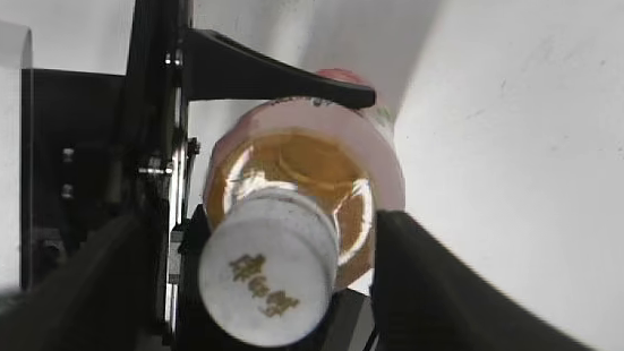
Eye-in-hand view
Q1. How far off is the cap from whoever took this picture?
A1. About 0.111 m.

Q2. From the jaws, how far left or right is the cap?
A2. For the cap: 0.002 m to the right.

